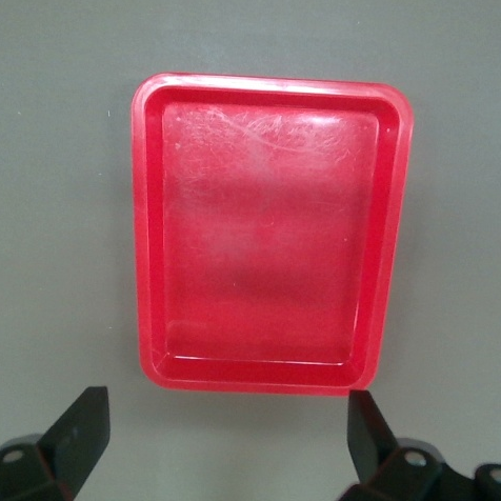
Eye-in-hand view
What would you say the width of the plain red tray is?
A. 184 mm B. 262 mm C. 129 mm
B.

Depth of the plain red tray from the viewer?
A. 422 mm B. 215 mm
A.

